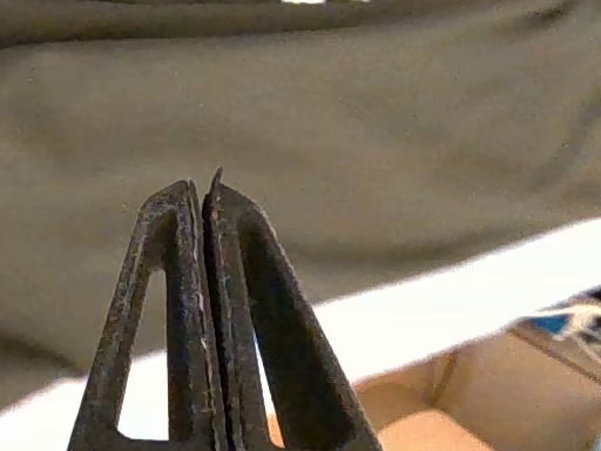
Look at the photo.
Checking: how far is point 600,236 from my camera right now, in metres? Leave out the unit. 0.456
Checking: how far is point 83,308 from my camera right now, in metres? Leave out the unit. 0.217
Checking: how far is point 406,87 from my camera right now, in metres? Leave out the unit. 0.272
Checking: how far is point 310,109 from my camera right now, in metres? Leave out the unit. 0.248
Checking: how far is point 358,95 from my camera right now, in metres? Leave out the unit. 0.259
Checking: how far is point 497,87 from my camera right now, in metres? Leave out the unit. 0.304
